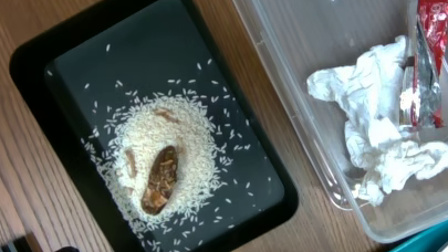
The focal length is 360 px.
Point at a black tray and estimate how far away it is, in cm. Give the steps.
Position in the image: (144, 22)
Opposite edges: (72, 178), (237, 86)
Size in the image = √((237 − 72)² + (178 − 86)²) = 189 px
Physical size ≈ 19.2 cm
Depth = focal length × physical size / size in the image = 360 × 19.2 / 189 = 36.6 cm
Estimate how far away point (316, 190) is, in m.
0.392
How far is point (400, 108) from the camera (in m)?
0.337
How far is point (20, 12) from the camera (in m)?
0.364
